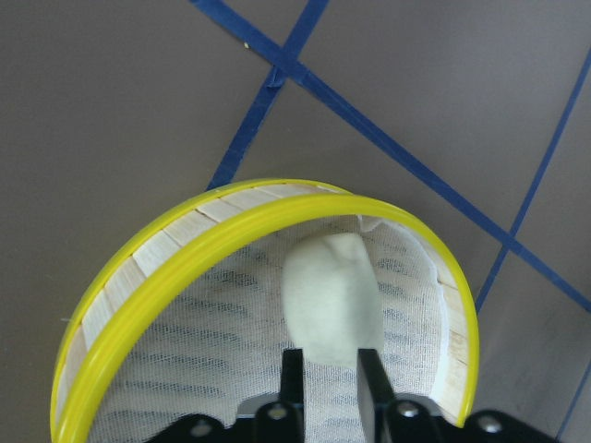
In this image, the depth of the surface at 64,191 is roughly 18.4 centimetres.
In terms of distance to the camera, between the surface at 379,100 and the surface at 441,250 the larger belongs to the surface at 379,100.
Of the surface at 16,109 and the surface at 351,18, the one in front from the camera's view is the surface at 16,109.
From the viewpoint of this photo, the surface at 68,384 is 15.4 centimetres away.
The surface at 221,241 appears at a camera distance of 15.6 centimetres.
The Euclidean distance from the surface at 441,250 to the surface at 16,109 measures 20.3 centimetres.
